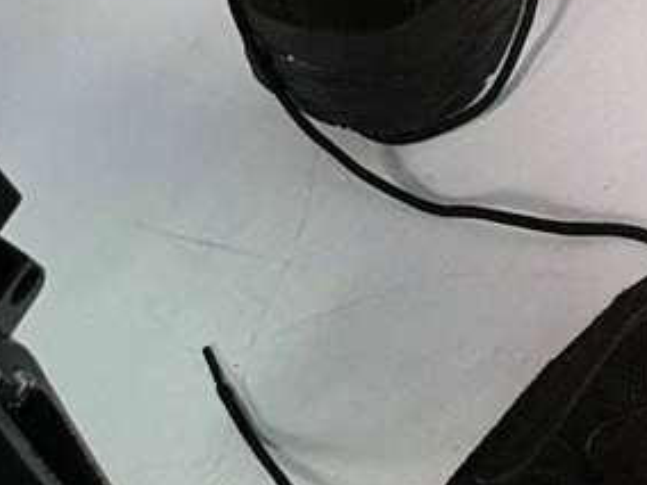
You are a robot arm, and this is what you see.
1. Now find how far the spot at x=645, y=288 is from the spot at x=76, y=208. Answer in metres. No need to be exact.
0.26 m
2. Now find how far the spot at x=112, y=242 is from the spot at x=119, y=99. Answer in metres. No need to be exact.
0.08 m
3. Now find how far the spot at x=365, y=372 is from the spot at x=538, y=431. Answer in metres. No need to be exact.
0.10 m
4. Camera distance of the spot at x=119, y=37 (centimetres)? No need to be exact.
39 cm
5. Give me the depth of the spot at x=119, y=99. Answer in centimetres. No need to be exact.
37 cm
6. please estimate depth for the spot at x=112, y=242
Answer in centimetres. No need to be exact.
34 cm
